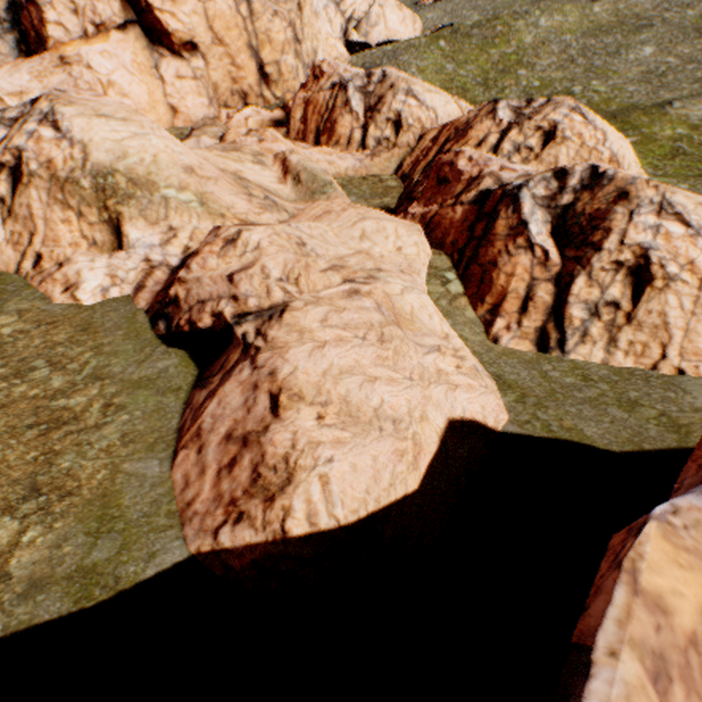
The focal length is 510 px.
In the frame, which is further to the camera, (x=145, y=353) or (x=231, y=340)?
(x=145, y=353)

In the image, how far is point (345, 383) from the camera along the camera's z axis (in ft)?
43.7

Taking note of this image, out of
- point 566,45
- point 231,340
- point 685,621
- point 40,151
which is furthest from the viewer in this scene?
point 566,45

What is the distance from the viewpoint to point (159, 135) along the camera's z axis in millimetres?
25307

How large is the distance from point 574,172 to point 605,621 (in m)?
22.3

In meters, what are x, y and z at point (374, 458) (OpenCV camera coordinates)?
(0.57, 2.53, 11.74)

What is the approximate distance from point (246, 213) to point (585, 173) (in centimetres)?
1566

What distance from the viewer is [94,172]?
76.1 feet

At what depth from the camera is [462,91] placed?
2533 inches

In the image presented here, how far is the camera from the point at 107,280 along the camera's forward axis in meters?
21.7

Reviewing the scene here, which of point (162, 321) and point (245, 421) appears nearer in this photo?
point (245, 421)

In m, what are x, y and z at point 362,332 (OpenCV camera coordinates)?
(0.41, -0.50, 15.13)

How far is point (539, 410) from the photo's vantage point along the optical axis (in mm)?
15691

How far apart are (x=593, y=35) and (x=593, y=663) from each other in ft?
303

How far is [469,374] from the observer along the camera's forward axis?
15.8 meters

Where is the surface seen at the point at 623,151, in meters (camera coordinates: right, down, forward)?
(16.77, -12.18, 30.49)

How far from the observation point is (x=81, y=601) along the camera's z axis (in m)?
10.4

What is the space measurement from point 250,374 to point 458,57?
2762 inches

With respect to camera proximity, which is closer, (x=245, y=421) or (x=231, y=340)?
(x=245, y=421)

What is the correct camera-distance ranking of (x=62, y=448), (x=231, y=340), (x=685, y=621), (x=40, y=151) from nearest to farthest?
(x=685, y=621), (x=62, y=448), (x=231, y=340), (x=40, y=151)

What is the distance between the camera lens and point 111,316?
2022cm

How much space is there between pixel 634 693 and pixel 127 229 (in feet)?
78.6

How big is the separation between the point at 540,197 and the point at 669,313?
726cm
